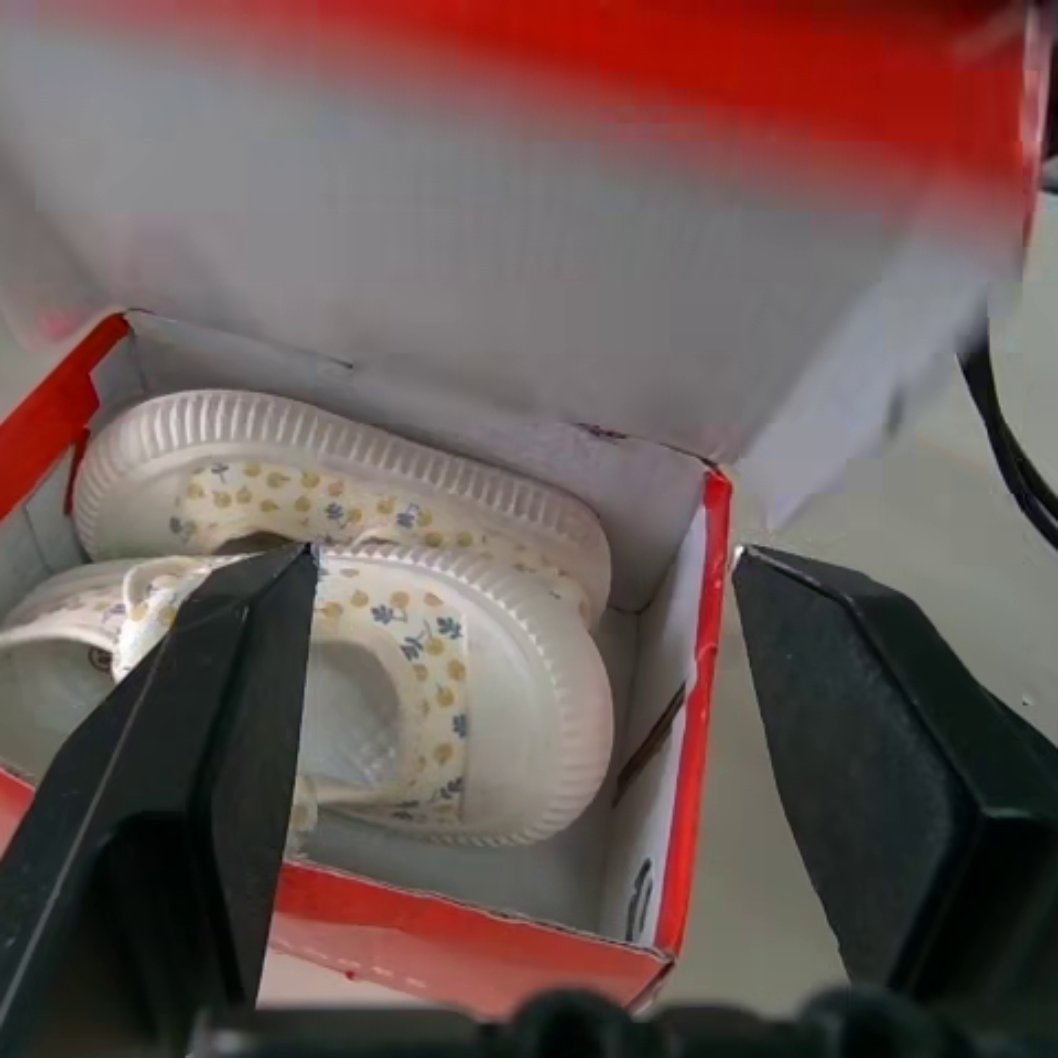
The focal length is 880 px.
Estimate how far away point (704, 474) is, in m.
0.210
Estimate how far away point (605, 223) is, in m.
0.139
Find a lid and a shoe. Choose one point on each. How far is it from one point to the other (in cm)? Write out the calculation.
Lid: at (695, 225), depth ≈ 13.3 cm
Shoe: at (197, 472), depth ≈ 19.5 cm
Offset across the image ≈ 10.0 cm
Depth offset = 19.5 − 13.3 = 6.2 cm
Total distance = √(offset across the image² + depth offset²) = √(10.0² + 6.2²) = 11.8 cm
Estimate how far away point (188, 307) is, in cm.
21.1
